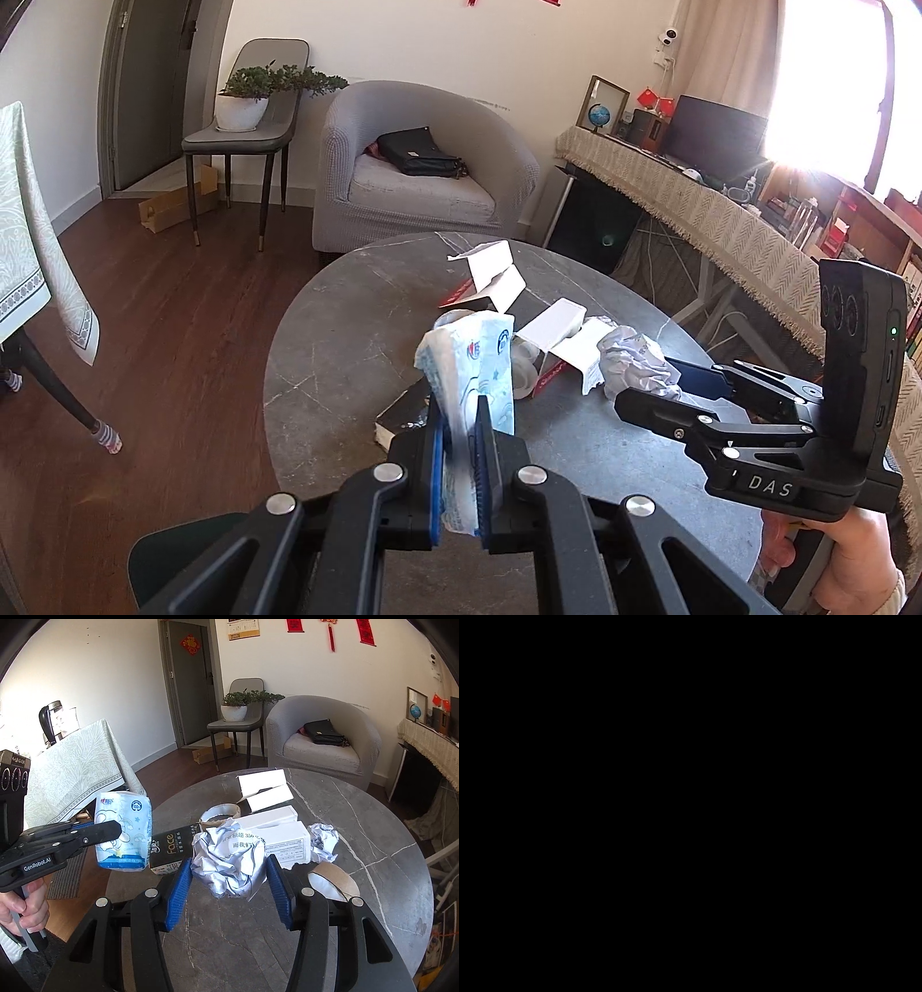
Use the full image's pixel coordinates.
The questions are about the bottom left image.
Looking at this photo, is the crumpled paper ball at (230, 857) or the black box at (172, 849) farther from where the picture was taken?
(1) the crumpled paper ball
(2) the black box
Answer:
2
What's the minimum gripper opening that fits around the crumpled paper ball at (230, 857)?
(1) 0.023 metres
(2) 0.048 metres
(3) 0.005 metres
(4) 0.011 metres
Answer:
2
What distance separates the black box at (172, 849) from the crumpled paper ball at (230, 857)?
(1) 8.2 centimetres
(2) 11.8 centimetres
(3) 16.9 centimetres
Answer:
2
